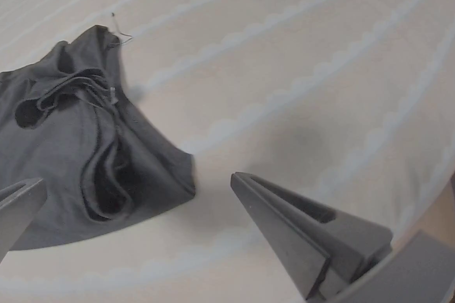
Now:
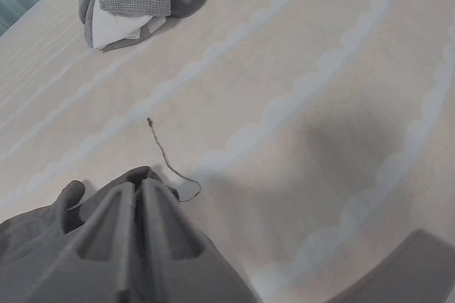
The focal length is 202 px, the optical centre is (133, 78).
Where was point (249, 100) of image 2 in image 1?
[166, 5]
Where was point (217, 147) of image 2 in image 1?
[144, 22]
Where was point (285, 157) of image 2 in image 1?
[175, 27]
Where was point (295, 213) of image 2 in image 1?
[174, 47]
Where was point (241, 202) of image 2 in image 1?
[149, 43]
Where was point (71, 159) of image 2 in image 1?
[61, 35]
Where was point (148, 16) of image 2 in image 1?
out of view
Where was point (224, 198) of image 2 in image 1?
[142, 41]
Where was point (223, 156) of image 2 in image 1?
[146, 26]
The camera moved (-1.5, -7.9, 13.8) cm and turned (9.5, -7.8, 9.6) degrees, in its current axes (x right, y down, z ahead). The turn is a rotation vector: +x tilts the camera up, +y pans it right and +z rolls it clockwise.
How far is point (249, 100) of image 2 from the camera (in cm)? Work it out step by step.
Same point in image 1: (166, 5)
Lens distortion: too large to triangulate
Depth by eye ≈ 13.0 cm
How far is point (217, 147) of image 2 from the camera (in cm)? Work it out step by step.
Same point in image 1: (144, 22)
Lens distortion: too large to triangulate
Depth by eye ≈ 12.4 cm
